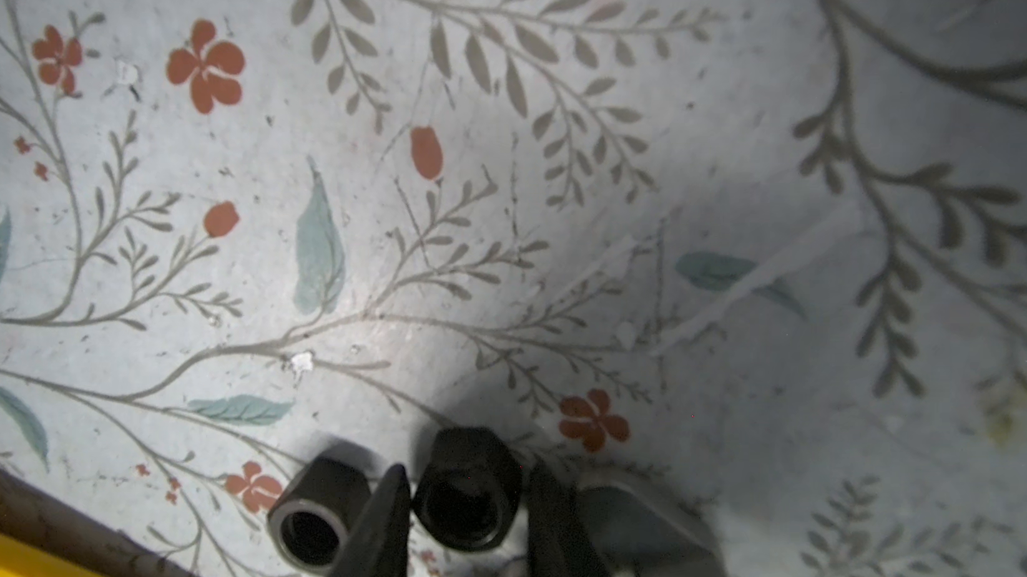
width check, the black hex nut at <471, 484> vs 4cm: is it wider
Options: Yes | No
No
